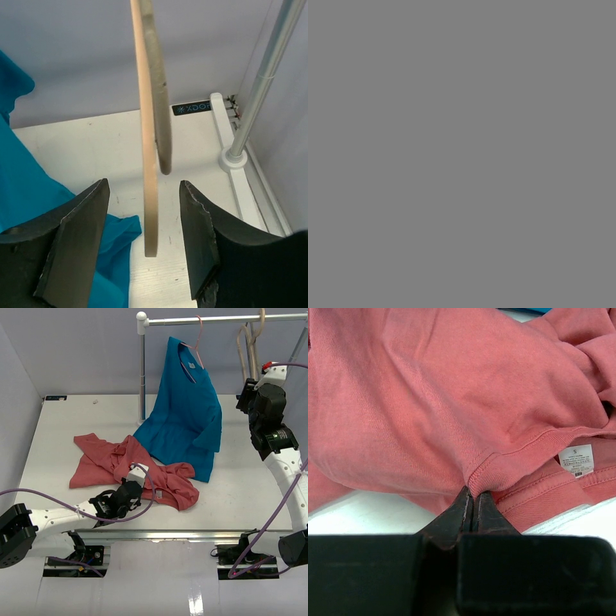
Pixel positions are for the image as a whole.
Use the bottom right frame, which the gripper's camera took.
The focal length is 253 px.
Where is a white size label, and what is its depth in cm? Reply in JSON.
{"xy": [576, 460], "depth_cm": 19.6}
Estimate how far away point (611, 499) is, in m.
0.210
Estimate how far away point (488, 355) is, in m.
0.176
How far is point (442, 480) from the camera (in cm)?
15.3
